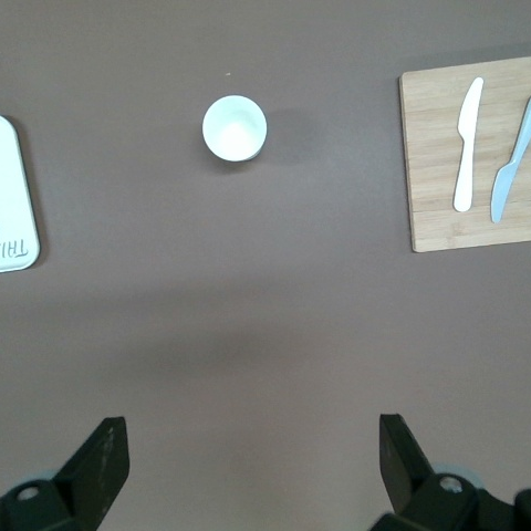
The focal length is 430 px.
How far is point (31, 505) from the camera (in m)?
0.099
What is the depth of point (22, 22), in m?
0.583
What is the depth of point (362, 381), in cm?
62.4
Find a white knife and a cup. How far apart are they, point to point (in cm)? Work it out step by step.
White knife: at (469, 111), depth ≈ 56.2 cm
Cup: at (232, 122), depth ≈ 55.5 cm
Gap across the image ≈ 31.2 cm
Depth gap = 56.2 - 55.5 = 0.7 cm
Total distance = √(gap across the image² + depth gap²) = √(31.2² + 0.7²) = 31.2 cm
